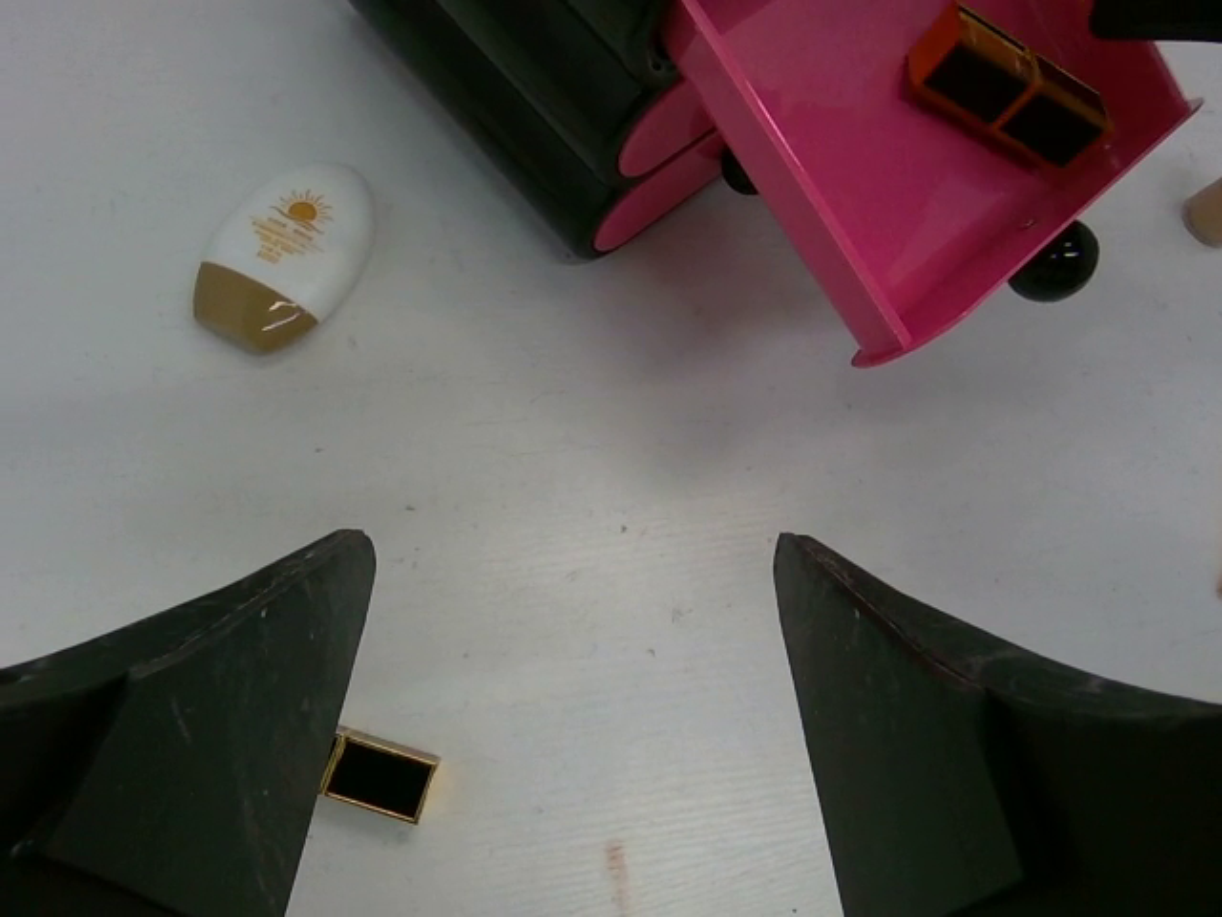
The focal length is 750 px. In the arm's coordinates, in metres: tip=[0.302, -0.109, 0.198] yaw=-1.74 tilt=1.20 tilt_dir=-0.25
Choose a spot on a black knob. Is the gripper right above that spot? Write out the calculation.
Black knob: pixel (1058, 272)
Where the gripper would land: (504, 633)
Gap right in the image ≈ 0.183 m
Gap up in the image ≈ 0.118 m
Image right, in the arm's axes = (cos(yaw), sin(yaw)) = (cos(-1.74), sin(-1.74)) = (-0.168, -0.986)
Image up, in the arm's axes = (-sin(yaw), cos(yaw)) = (0.986, -0.168)
Move = gap right * image right + gap up * image up = 0.183 * (-0.168, -0.986) + 0.118 * (0.986, -0.168) = (0.086, -0.200) m
New position = tip + move = (0.302, -0.109) + (0.086, -0.200) = (0.388, -0.309) m
Distance to move = sqrt(0.086^2 + (-0.200)^2) = 0.218 m
Lined up (within 0.02 m)? 0.218 >= 0.02, so no
